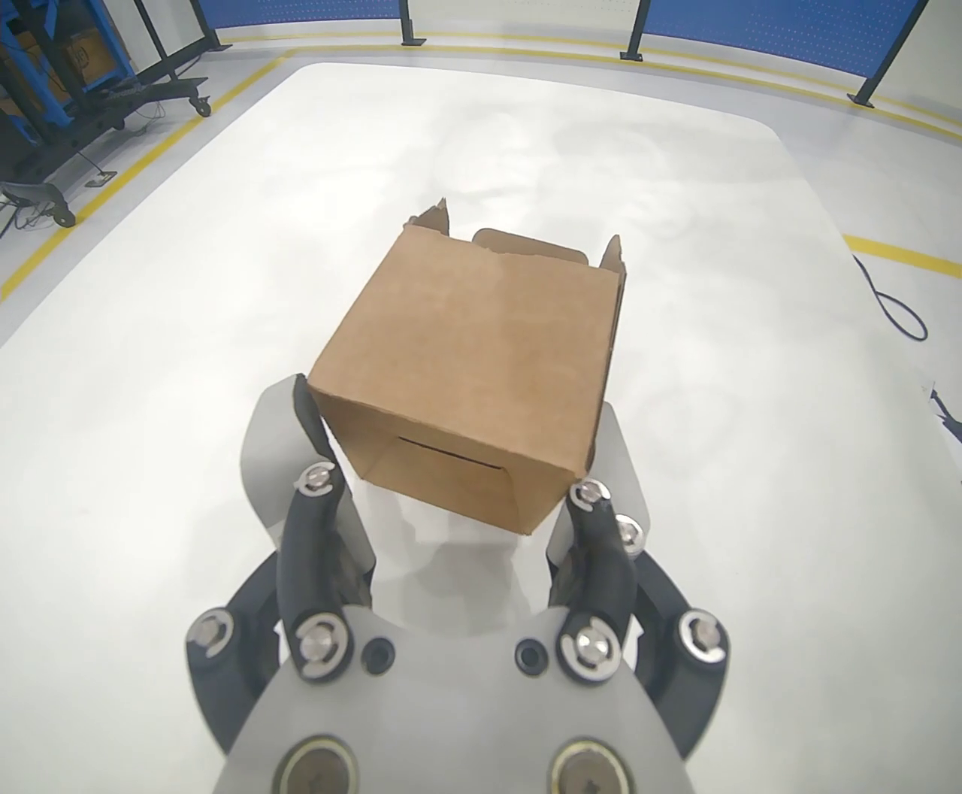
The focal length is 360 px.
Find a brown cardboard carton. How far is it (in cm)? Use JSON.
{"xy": [459, 381], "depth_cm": 10.2}
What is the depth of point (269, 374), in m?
0.20
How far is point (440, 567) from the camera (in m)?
0.15
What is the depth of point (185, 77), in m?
2.17
